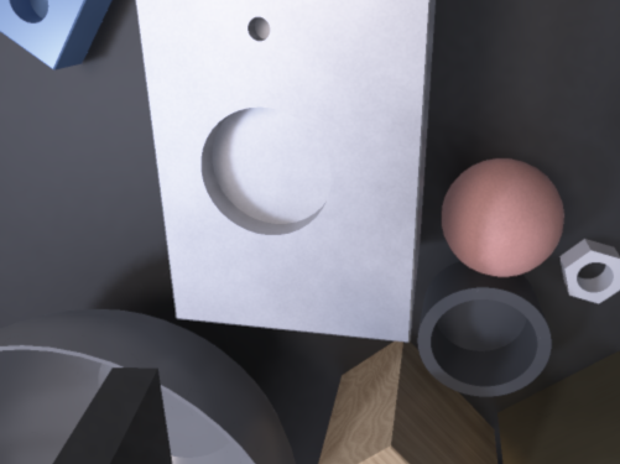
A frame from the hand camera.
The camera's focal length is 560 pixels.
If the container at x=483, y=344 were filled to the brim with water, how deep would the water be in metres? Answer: 0.021
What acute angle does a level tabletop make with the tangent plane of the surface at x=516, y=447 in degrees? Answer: 90
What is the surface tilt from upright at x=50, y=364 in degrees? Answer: 48
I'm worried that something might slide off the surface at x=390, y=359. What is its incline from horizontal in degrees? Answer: 90
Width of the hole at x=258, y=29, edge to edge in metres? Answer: 0.006
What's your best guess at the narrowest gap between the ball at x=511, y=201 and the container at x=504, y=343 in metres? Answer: 0.005
